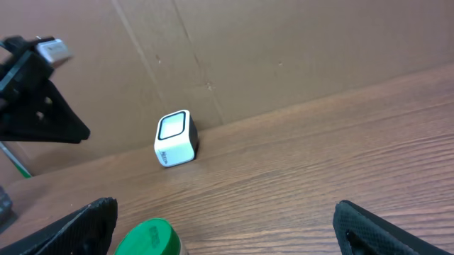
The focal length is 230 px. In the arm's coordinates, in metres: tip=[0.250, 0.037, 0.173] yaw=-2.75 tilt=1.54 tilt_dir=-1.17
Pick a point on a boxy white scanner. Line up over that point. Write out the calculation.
Boxy white scanner: at (177, 137)
Where the gripper would land: below the image
Error right in the image: about -0.166 m
Error up in the image: about 0.391 m
Image right, in the arm's axes = (cos(yaw), sin(yaw)) = (cos(-2.75), sin(-2.75)) = (-0.924, -0.382)
Image up, in the arm's axes = (-sin(yaw), cos(yaw)) = (0.382, -0.924)
Move = error right * image right + error up * image up = -0.166 * (-0.924, -0.382) + 0.391 * (0.382, -0.924) = (0.303, -0.298) m
Goal = tip + move = (0.250, 0.037) + (0.303, -0.298) = (0.553, -0.261) m
Distance to move = sqrt(0.303^2 + (-0.298)^2) = 0.425 m
Lined up before moving (within 0.02 m)? 0.425 >= 0.02, so no
